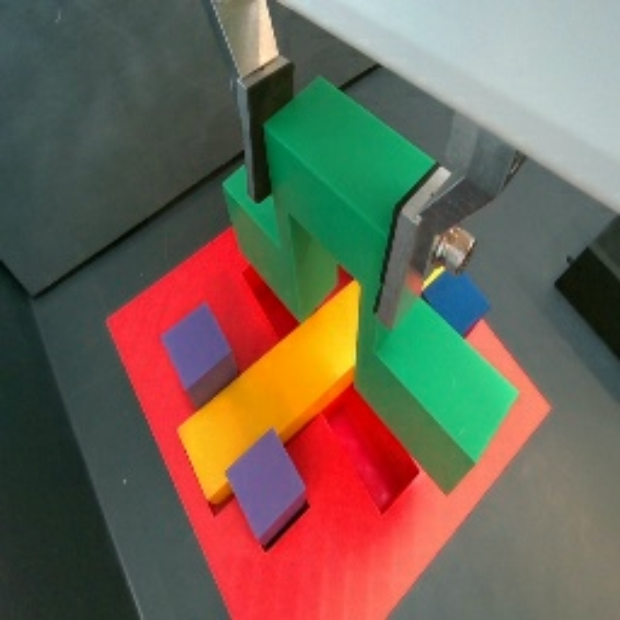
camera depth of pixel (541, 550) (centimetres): 27.9
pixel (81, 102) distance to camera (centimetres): 32.6
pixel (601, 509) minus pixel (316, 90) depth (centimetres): 13.3
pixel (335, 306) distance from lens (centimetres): 25.3
